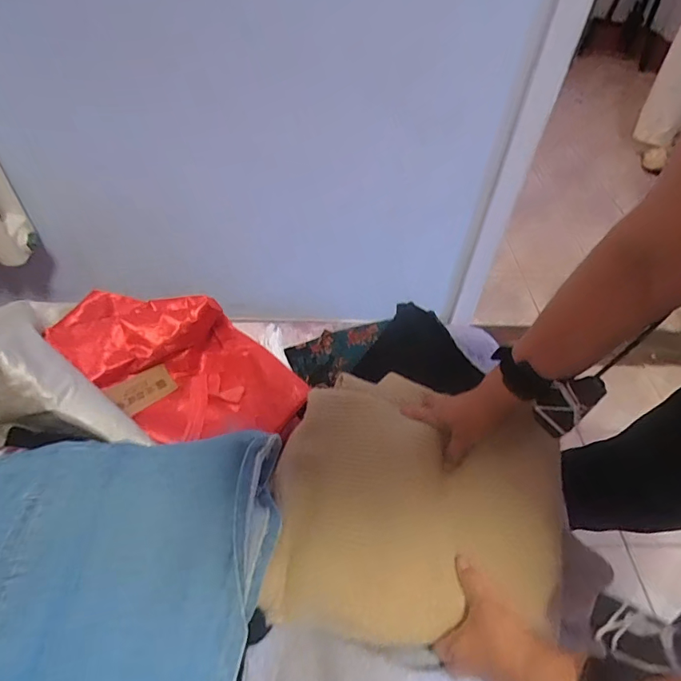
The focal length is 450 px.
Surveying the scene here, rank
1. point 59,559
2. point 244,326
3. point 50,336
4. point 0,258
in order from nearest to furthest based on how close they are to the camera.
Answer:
point 59,559
point 50,336
point 244,326
point 0,258

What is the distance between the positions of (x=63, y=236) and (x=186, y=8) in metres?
0.811

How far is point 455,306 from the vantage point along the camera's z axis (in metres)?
1.042

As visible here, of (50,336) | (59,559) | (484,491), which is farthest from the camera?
(50,336)

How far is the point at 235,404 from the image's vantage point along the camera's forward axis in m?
0.641

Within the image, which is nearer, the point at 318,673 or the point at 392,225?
the point at 318,673

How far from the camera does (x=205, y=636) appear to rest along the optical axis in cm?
38.3

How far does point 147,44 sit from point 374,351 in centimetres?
49.6

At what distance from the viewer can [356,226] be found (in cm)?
108.7

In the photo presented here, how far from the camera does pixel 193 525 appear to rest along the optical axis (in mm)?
416

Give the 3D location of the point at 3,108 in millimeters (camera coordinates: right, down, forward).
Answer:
(-490, -338, 649)

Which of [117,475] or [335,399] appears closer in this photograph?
[117,475]

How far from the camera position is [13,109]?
2.115ft

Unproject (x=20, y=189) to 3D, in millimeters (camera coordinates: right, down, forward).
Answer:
(-611, -289, 852)

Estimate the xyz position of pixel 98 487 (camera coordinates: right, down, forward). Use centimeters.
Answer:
(-22.6, 13.8, 41.8)

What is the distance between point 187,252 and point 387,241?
0.507m

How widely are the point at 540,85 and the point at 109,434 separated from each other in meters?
0.820

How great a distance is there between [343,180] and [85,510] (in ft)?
2.447

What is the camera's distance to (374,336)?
0.764 m

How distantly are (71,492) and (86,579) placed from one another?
0.264ft

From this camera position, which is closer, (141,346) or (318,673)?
(318,673)

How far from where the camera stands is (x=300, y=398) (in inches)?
25.37

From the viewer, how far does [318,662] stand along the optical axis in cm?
45.6
